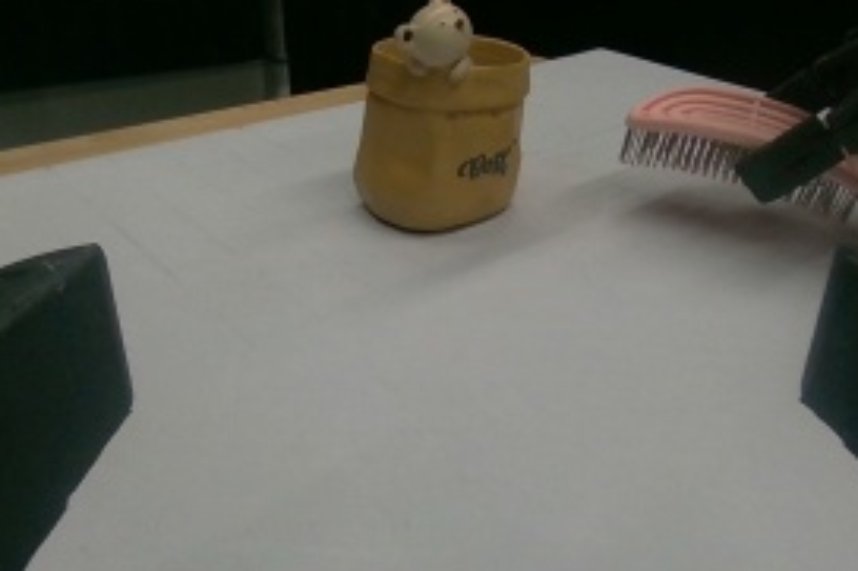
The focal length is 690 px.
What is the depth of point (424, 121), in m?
0.30
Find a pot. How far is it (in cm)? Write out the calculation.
Position in the image: (443, 130)
Edges: (428, 230), (458, 9)
Size in pixels = sqrt((458 - 428)^2 + (230 - 9)^2) = 223 px
Real size: about 9.8 cm
Depth = focal length * real size / size in pixels = 690 * 9.8 / 223 = 30.3 cm
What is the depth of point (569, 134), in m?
0.47
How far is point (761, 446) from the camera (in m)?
0.22
